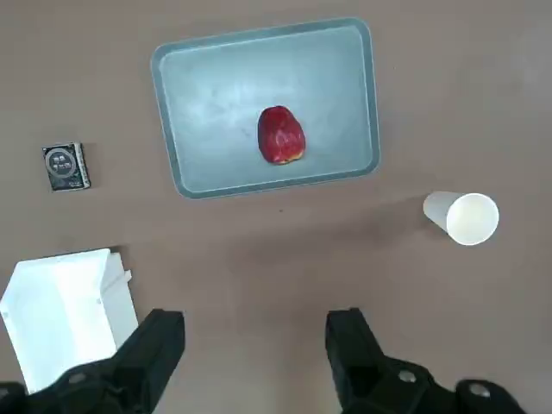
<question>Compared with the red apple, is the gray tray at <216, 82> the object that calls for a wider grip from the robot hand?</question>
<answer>Yes.</answer>
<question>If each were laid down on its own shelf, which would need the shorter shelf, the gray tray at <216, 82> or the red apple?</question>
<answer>The red apple.</answer>
